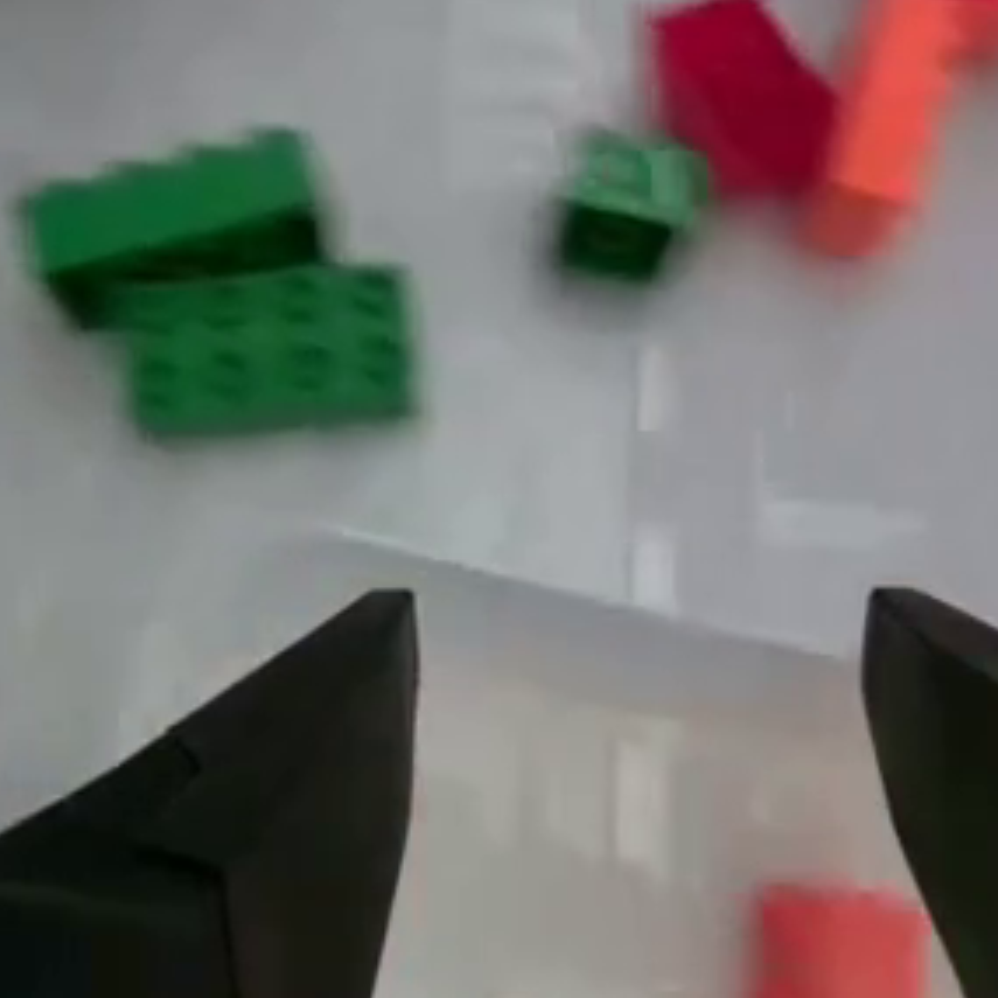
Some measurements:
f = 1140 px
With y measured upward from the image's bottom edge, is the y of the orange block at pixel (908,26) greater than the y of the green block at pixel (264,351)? yes
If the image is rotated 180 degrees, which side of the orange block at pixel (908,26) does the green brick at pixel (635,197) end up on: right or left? right
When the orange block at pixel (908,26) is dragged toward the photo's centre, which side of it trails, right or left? right
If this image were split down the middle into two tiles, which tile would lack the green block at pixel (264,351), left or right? right
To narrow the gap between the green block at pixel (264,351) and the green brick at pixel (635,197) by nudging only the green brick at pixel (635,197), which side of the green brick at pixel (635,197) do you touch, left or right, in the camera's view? right
